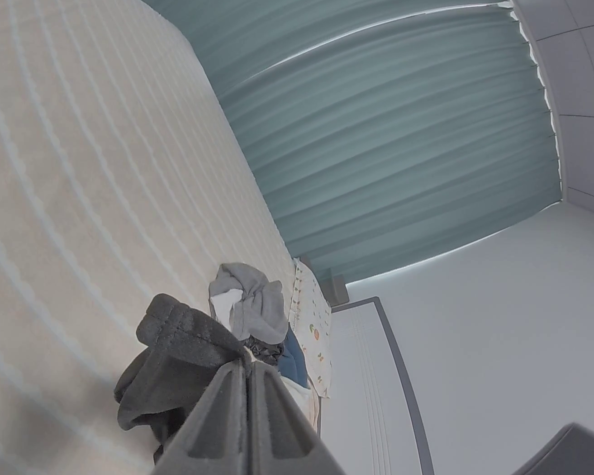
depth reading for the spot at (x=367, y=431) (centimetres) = 79.1
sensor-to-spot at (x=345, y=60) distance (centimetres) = 135.9
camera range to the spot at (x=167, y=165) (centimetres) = 50.8
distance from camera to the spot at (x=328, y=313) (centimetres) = 149.5
